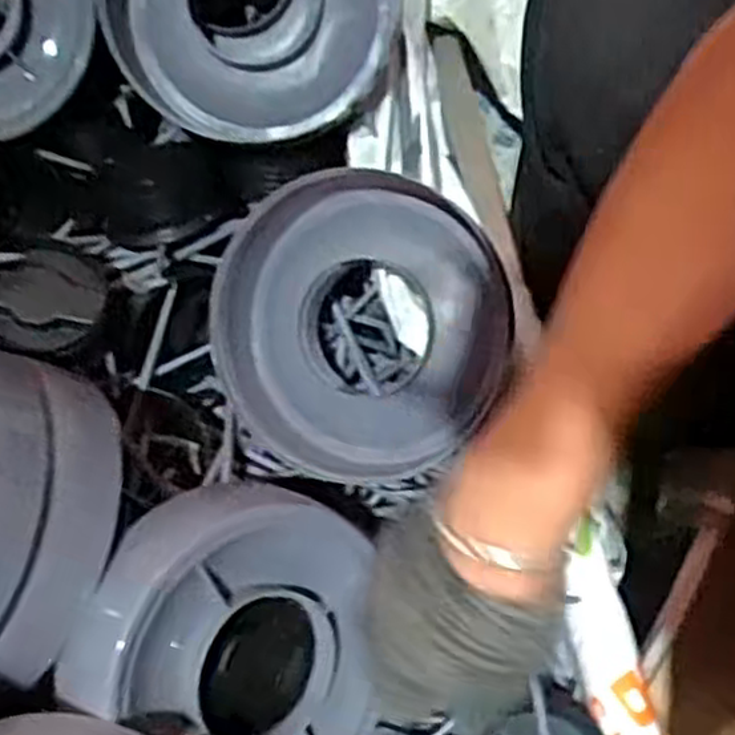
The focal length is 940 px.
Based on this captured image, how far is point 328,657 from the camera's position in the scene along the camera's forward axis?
441mm

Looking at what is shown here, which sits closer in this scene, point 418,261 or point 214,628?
point 214,628

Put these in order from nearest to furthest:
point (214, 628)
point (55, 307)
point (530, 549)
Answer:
point (530, 549) < point (214, 628) < point (55, 307)

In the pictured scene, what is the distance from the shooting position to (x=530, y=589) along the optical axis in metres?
0.34

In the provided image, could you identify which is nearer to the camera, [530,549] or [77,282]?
[530,549]

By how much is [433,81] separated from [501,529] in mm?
346

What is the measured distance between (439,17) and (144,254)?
0.781ft

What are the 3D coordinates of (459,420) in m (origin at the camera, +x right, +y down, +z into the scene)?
(0.050, 0.029, 0.505)

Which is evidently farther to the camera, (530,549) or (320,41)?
(320,41)

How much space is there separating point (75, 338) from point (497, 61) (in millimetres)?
324

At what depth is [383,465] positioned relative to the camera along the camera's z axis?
51.8 cm

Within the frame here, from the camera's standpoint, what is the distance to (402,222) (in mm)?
504

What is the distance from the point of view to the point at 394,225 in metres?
0.50

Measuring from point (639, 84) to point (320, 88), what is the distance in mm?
222

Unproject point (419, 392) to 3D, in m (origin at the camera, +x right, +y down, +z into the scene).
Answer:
(0.028, 0.014, 0.503)

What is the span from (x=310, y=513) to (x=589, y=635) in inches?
6.42

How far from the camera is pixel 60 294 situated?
50.4 cm

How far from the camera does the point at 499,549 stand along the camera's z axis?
339 millimetres

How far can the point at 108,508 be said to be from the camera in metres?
0.42

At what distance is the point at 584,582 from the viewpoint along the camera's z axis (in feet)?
1.55

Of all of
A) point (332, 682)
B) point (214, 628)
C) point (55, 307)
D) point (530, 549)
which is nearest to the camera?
point (530, 549)

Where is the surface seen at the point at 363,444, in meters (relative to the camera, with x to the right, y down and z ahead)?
(-0.002, 0.043, 0.519)

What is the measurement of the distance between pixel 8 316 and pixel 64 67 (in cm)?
14.3
